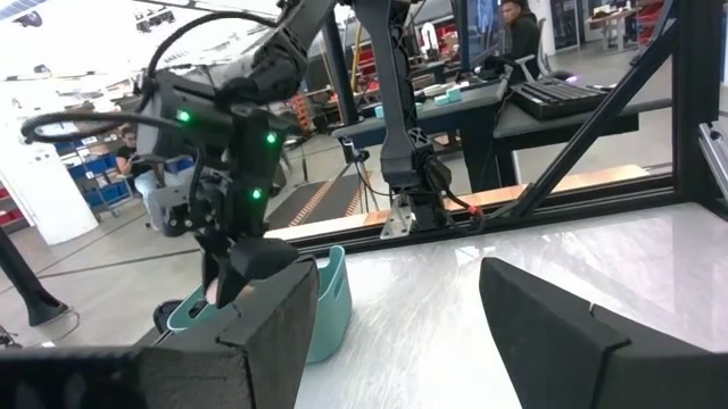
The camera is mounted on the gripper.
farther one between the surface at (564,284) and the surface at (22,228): surface at (22,228)
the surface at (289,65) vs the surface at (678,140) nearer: surface at (289,65)
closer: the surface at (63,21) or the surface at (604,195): surface at (604,195)
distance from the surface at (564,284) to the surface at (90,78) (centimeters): 568
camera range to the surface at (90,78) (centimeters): 446
